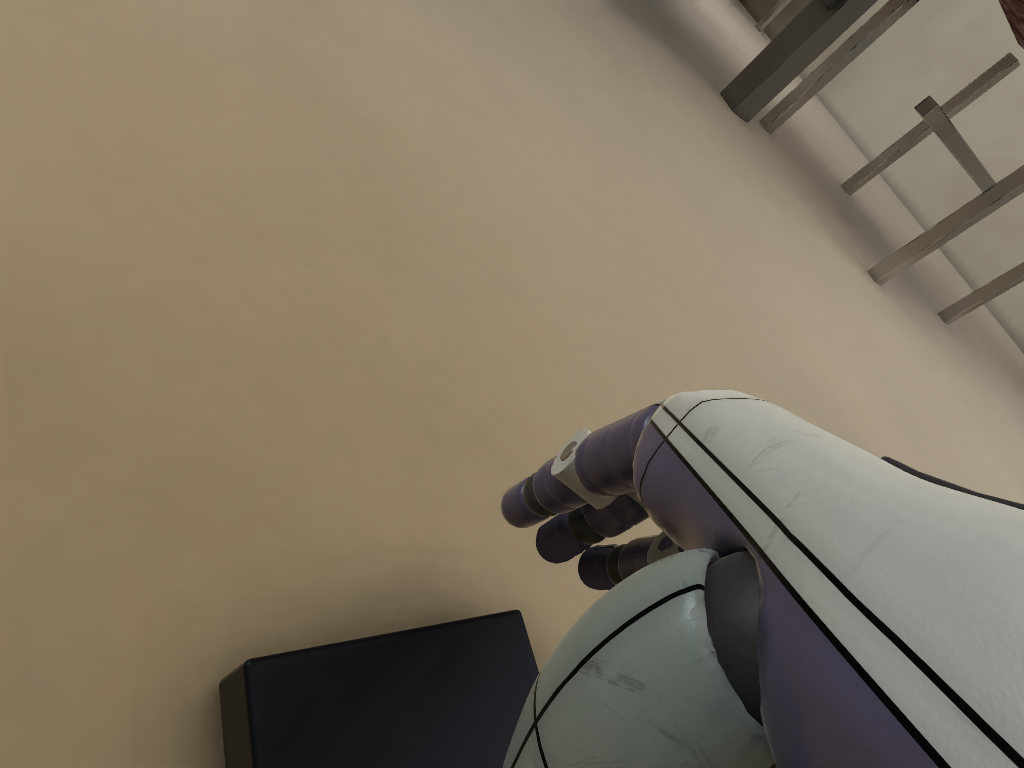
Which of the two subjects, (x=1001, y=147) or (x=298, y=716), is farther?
(x=1001, y=147)

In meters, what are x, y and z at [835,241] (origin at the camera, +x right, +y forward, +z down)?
(0.602, 1.174, -0.265)

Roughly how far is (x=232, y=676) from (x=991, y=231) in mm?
3242

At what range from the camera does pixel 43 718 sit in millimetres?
145

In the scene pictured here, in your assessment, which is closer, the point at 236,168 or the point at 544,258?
the point at 236,168

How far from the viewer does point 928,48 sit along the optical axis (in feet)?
9.282

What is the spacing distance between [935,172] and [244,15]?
3.208m

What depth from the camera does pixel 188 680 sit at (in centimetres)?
16.7

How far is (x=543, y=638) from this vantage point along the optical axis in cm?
24.8

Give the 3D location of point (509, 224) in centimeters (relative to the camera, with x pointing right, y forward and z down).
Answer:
(-0.2, 41.7, -10.5)

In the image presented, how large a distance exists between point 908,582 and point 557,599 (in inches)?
8.54

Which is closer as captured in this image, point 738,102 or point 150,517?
point 150,517

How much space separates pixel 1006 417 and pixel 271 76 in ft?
4.972

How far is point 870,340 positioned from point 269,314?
89.1 centimetres

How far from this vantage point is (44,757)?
14.2 cm

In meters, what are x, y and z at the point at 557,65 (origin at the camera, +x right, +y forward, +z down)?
(0.049, 0.682, -0.344)

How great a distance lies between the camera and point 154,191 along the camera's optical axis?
0.248 metres

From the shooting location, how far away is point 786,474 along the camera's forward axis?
8.4cm

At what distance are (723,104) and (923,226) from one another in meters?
2.081

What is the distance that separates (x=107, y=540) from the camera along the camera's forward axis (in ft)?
0.567

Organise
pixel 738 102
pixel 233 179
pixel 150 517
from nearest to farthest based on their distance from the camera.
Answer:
pixel 150 517 < pixel 233 179 < pixel 738 102

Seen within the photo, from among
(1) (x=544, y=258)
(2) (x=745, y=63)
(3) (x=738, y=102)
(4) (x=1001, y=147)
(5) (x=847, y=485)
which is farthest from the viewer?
(4) (x=1001, y=147)

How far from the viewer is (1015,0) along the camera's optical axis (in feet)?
4.156
